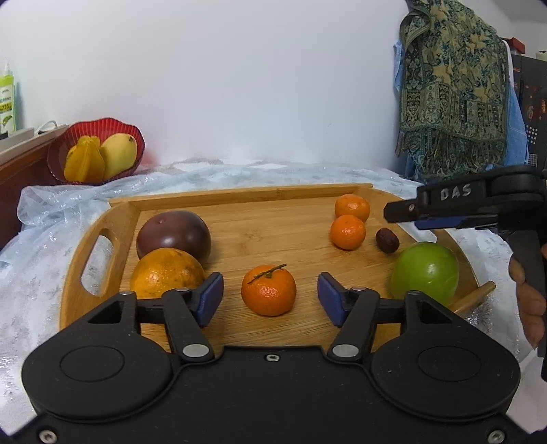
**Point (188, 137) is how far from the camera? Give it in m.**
0.599 m.

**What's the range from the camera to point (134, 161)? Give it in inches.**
17.2 in.

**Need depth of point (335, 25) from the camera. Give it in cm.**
53.3 cm.

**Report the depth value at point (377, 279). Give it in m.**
0.219 m.

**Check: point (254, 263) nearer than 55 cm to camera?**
Yes.

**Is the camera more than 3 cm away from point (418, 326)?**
Yes.

